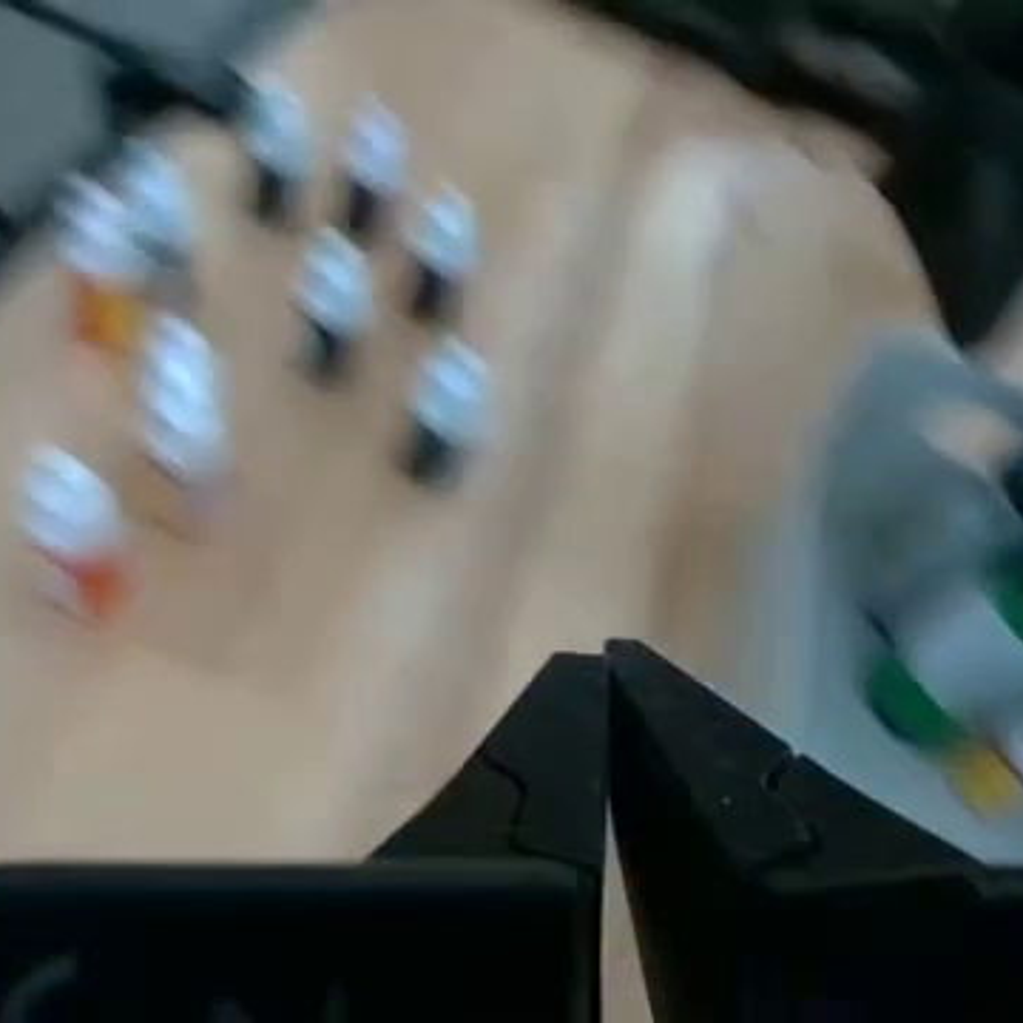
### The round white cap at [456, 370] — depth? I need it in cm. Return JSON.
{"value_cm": 26.1}

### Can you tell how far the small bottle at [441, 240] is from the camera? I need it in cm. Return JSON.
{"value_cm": 30.8}

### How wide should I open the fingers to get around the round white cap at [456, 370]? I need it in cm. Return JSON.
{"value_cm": 2.0}

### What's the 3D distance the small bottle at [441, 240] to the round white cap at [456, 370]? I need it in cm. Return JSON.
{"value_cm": 6.9}

